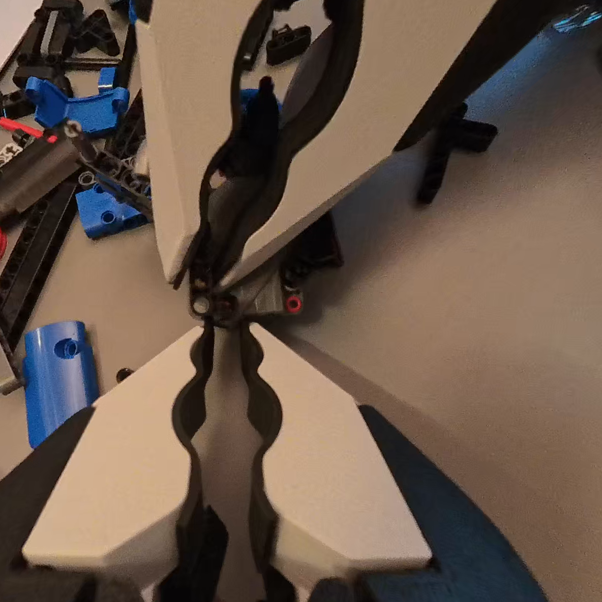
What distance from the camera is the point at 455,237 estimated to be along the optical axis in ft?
0.621

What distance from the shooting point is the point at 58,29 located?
8.75 inches

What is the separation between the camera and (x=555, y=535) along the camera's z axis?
0.141m

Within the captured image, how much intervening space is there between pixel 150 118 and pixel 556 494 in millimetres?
169

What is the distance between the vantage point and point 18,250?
16.8 cm

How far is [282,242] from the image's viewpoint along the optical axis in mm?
124

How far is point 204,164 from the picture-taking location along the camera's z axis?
0.103m

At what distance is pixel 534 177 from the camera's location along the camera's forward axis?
20.3 cm

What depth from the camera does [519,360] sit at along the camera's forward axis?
0.549ft

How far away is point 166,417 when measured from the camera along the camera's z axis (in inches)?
3.31

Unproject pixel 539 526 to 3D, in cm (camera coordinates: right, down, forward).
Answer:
(7.8, 7.6, 14.2)

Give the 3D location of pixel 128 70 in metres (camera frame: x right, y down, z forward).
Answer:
(-0.091, -0.115, 0.219)

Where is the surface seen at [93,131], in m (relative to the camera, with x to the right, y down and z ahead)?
(-0.102, -0.080, 0.199)
